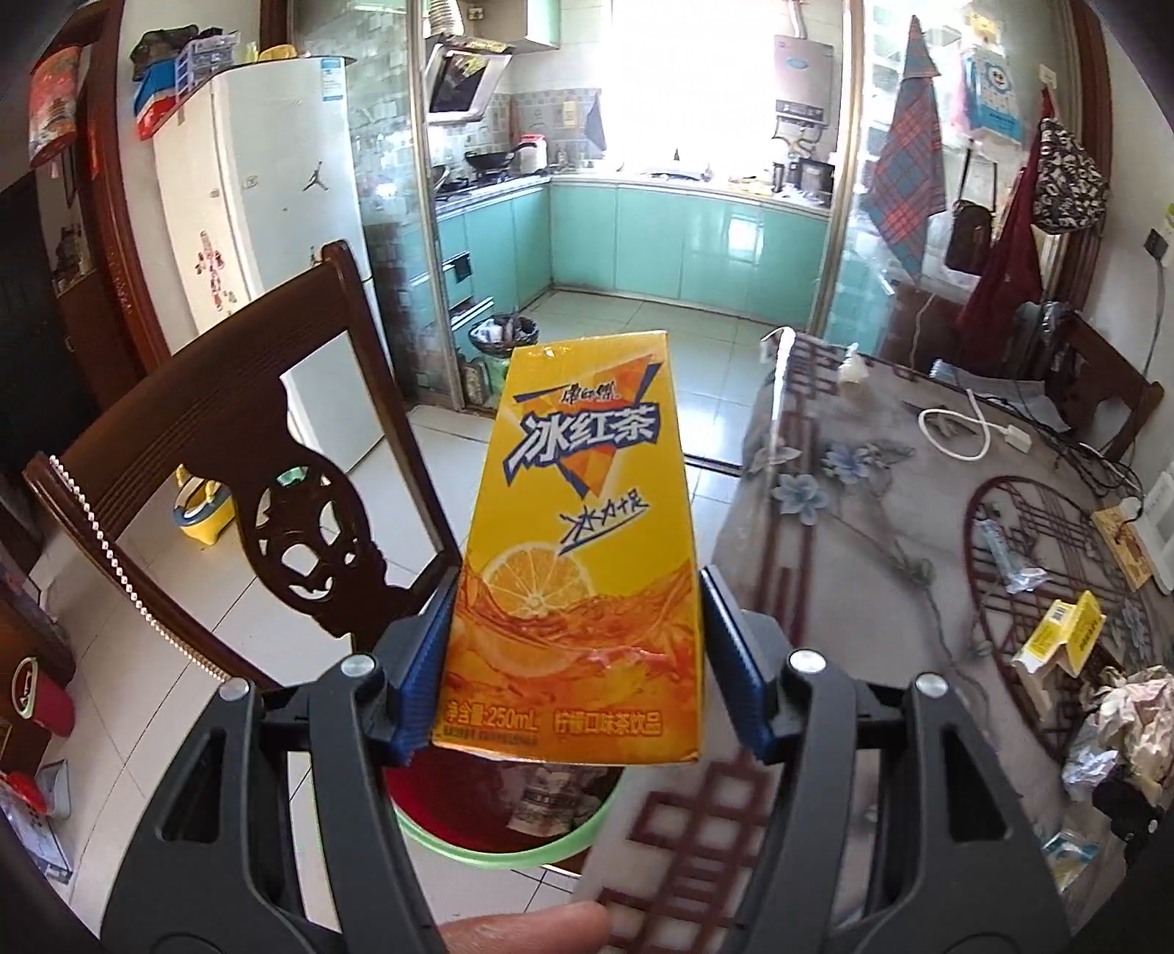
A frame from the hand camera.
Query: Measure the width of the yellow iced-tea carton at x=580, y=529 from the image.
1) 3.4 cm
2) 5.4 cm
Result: 2) 5.4 cm
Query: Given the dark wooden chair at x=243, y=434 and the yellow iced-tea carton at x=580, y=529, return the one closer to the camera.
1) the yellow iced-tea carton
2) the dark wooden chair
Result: 1) the yellow iced-tea carton
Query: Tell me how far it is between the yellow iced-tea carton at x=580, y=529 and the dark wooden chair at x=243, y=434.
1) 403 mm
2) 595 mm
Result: 1) 403 mm
